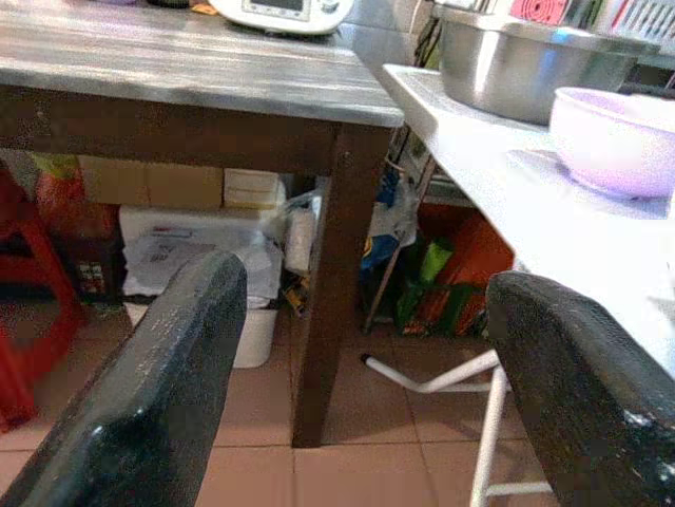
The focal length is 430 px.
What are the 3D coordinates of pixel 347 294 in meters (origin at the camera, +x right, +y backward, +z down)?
(0.009, -0.649, 0.063)

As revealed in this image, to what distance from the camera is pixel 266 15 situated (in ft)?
2.445

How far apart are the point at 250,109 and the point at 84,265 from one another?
33.20 inches

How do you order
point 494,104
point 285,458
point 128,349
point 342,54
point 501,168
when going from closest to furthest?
point 128,349 → point 501,168 → point 494,104 → point 342,54 → point 285,458

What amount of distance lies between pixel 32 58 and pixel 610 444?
0.541 metres

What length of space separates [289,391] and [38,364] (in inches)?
20.55

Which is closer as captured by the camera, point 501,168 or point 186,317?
point 186,317

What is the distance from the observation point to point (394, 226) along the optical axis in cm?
87.5

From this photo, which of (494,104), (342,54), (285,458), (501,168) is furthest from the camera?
(285,458)

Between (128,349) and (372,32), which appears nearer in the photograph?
(128,349)

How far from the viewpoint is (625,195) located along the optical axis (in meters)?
0.360

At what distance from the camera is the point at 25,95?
43.3 cm

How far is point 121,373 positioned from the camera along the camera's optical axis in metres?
0.060

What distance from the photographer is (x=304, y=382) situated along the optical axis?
0.770m

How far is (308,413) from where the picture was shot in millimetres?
829

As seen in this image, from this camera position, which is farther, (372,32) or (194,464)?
(372,32)

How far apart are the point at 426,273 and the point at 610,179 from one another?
69.2 centimetres

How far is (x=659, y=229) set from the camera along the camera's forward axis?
1.065 ft

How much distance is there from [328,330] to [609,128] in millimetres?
483

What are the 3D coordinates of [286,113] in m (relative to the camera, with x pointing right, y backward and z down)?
(-0.059, -0.459, -0.148)

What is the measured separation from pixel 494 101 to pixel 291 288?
2.265ft

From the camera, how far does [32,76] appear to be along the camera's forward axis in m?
0.398

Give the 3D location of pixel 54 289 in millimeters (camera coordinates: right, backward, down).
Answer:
(-640, -950, 84)
